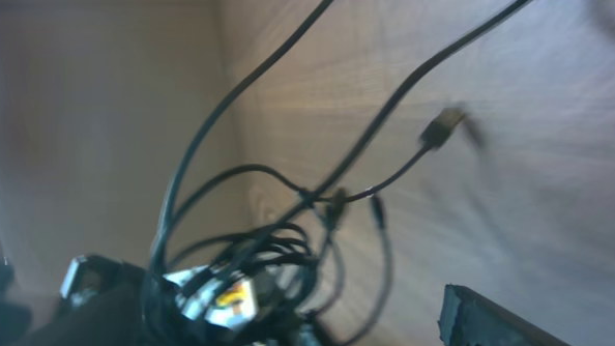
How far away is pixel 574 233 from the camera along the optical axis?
16.4 centimetres

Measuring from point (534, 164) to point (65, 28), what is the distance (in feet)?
2.946

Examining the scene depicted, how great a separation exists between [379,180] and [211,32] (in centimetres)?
68.5

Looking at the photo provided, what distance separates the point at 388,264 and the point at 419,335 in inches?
2.58

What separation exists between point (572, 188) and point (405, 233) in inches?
5.56

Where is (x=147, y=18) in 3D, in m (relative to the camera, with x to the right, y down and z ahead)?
(-0.370, -0.358, 0.763)

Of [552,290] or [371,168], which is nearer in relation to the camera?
[552,290]

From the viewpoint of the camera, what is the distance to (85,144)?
76.3cm

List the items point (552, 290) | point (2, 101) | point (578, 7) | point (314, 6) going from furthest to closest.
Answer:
point (2, 101)
point (314, 6)
point (552, 290)
point (578, 7)

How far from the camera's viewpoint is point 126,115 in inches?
30.76

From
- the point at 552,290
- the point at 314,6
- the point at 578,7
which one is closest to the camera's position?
the point at 578,7

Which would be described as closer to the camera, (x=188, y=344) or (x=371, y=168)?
(x=188, y=344)

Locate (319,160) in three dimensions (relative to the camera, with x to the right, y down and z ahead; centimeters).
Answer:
(1.5, -1.6, 42.1)

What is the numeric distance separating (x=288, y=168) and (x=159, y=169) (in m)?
0.442

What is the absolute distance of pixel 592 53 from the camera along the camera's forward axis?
143 mm

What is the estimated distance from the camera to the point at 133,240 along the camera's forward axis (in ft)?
2.753

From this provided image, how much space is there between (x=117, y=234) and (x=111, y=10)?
0.528 metres

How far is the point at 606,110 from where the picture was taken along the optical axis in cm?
14.3

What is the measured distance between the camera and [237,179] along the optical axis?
2.980 ft

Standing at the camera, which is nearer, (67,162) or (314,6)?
(314,6)

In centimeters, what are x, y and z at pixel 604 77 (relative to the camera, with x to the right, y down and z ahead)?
(12.2, -3.9, 14.1)

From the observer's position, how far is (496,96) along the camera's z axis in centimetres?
18.6

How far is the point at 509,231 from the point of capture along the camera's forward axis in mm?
196
